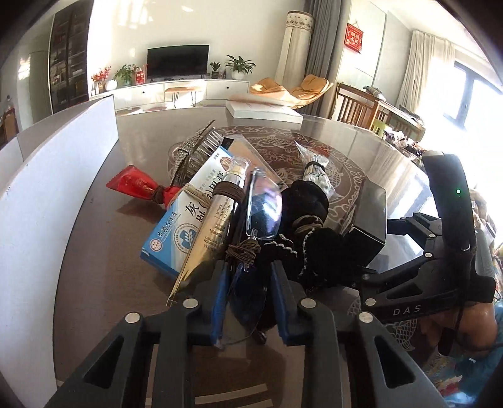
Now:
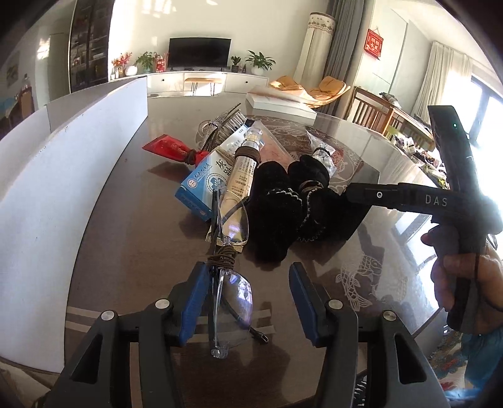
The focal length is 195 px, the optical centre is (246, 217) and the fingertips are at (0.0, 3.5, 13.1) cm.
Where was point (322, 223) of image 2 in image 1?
[322, 274]
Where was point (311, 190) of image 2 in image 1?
[307, 233]
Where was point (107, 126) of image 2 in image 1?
[67, 163]
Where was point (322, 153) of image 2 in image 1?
[316, 170]
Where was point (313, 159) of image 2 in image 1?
[308, 183]
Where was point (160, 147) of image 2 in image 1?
[125, 184]
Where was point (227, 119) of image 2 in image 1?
[199, 141]
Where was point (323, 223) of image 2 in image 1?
[323, 274]
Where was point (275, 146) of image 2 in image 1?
[260, 165]
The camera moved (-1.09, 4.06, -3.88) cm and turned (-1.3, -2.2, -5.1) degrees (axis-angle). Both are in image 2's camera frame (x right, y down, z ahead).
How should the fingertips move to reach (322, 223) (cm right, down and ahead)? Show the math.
In image 1: (322, 274)
Lens distortion: too large to triangulate
Depth by eye ~ 17.3 cm
Right of the camera ~ 7.1 cm
Down from the camera ~ 0.5 cm
Offset = (right, down, depth) - fingertips = (7.1, 0.5, 17.3) - (0.0, 3.5, 13.1) = (7.1, -3.0, 4.2) cm
If I closed now, would that point be between the fingertips? no
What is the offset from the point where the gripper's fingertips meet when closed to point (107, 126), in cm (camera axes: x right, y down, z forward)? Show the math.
In image 1: (67, 163)
Lens distortion: too large to triangulate
Depth by eye ~ 18.5 cm
Right of the camera ~ -18.1 cm
Down from the camera ~ -12.0 cm
Offset = (right, down, depth) - fingertips = (-18.1, -12.0, 18.5) - (0.0, 3.5, 13.1) = (-18.1, -15.5, 5.4) cm
If I closed now, would that point be between the fingertips? no
